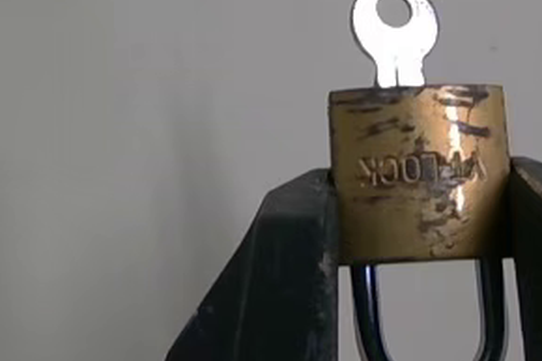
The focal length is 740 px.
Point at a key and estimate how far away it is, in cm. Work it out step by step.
Location: (395, 38)
Edges: (354, 33), (438, 33)
Size in the image = 438 - 354 = 84 px
Actual size: about 1.2 cm
Depth = focal length * actual size / size in the image = 740 * 1.2 / 84 = 10.6 cm
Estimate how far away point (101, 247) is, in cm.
15.1
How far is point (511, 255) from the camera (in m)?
0.094
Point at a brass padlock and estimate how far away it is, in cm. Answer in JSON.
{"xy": [417, 167], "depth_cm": 9.4}
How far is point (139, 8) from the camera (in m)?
0.174
